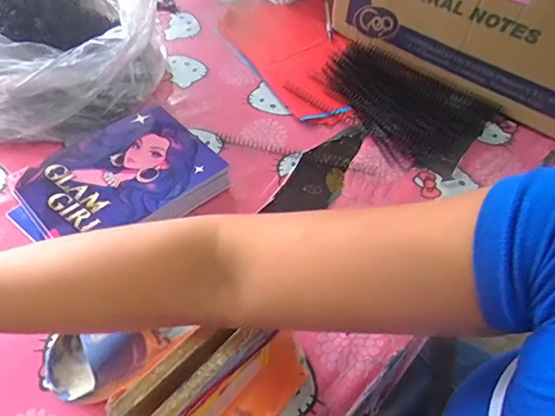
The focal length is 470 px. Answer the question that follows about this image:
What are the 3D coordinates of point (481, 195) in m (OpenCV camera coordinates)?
(0.108, -0.007, 0.248)

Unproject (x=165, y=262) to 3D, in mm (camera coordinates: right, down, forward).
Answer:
(-68, 33, 285)

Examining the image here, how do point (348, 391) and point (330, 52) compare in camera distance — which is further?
point (330, 52)

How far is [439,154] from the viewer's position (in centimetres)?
61.2

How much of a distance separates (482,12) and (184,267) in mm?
542

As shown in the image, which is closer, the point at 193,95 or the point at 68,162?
the point at 68,162

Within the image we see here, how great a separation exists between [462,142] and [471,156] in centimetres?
3.5

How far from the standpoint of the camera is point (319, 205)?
0.56 metres

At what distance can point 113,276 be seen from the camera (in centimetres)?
28.4

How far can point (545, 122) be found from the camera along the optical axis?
638 millimetres

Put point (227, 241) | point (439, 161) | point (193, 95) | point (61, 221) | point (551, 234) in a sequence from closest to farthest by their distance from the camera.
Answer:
point (551, 234), point (227, 241), point (61, 221), point (439, 161), point (193, 95)

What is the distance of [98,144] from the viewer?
1.819ft

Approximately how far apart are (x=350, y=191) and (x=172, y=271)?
32.7 centimetres

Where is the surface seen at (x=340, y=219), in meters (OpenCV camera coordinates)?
(0.036, 0.006, 0.268)

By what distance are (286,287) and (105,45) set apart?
1.382 ft

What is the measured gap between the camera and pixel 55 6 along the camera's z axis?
1.952 feet

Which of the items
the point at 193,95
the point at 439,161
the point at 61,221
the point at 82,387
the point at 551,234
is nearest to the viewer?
the point at 551,234

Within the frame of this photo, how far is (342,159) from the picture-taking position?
59.8cm

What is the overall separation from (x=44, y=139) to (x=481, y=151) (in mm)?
558

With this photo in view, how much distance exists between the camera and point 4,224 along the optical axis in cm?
52.3

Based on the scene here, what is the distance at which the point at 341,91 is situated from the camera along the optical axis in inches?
26.35

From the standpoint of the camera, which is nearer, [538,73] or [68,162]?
[68,162]

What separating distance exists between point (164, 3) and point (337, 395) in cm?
70.8
